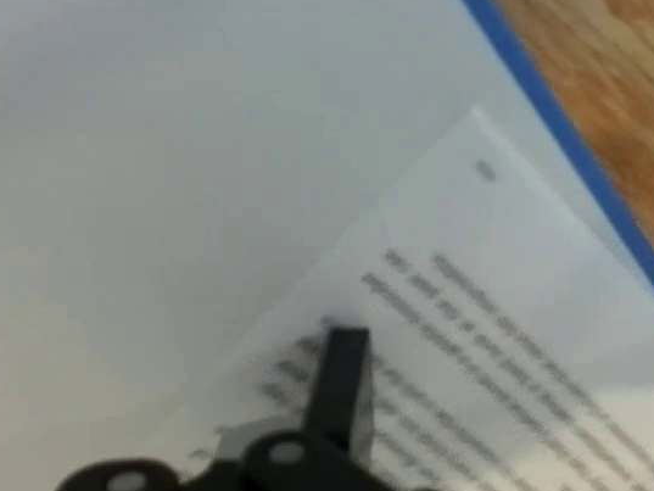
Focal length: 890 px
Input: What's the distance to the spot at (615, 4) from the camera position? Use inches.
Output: 7.3 in or so.
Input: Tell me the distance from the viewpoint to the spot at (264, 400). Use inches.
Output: 7.5 in.
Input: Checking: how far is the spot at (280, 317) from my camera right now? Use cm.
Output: Roughly 18.3 cm.
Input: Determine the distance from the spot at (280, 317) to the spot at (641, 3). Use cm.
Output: I'd say 10.2 cm.
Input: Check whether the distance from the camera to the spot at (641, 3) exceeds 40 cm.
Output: no
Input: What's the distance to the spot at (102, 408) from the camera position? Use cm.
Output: About 18.1 cm from the camera.
